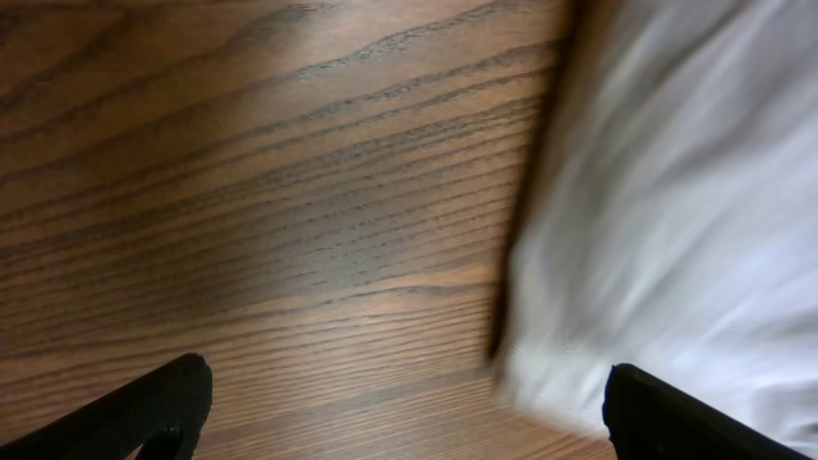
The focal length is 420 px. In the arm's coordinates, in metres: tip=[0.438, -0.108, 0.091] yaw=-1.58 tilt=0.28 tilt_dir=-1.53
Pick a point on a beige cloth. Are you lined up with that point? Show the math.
Beige cloth: at (666, 253)
Where the gripper would land: (345, 215)
Gap right in the picture: about 0.185 m
Gap up in the picture: about -0.042 m
Picture right, in the arm's axes = (cos(yaw), sin(yaw)) = (cos(-1.58), sin(-1.58)) = (-0.009, -1.000)
Picture up, in the arm's axes = (-sin(yaw), cos(yaw)) = (1.000, -0.009)
Move = gap right * picture right + gap up * picture up = 0.185 * (-0.009, -1.000) + (-0.042) * (1.000, -0.009) = (-0.044, -0.185) m
Target = tip + move = (0.438, -0.108) + (-0.044, -0.185) = (0.394, -0.293) m
Distance to move = sqrt((-0.044)^2 + (-0.185)^2) = 0.190 m
Lined up (within 0.02 m)? 0.190 >= 0.02, so no
